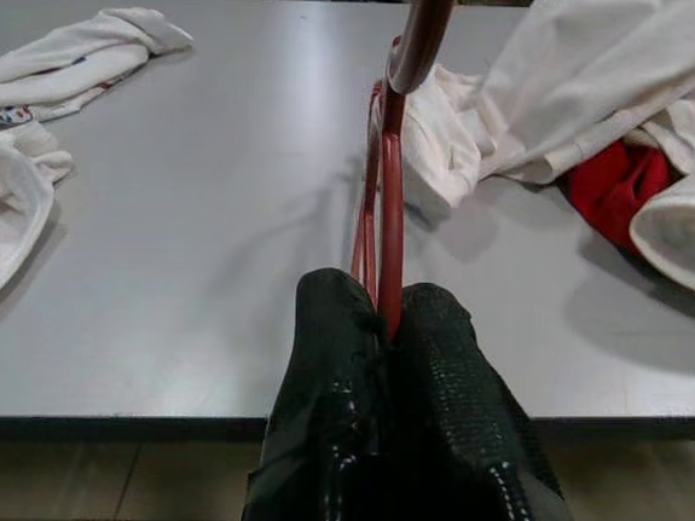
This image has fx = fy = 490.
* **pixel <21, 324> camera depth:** 19.8 cm
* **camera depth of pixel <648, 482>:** 88.5 cm
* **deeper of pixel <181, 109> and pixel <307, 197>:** pixel <181, 109>
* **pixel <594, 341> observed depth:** 20.4 cm
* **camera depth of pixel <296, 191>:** 28.7 cm
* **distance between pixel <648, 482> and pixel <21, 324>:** 103.4 cm
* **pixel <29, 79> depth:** 37.6 cm
